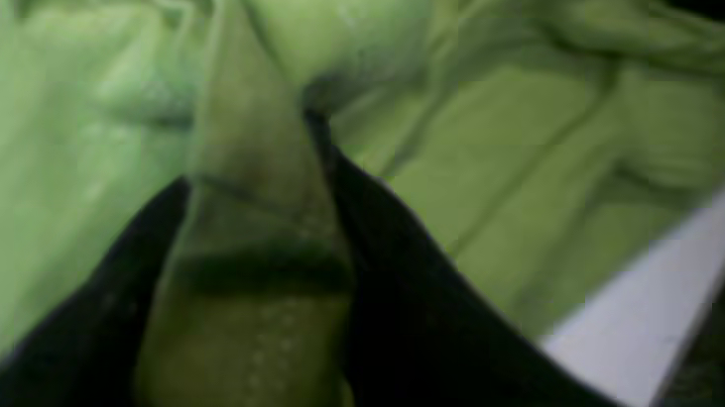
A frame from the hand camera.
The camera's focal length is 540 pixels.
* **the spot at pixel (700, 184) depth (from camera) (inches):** 10.6
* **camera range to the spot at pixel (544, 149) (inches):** 10.2
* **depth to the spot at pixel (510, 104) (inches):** 10.4
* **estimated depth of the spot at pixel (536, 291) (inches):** 9.3
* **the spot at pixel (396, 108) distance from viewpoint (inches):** 9.5
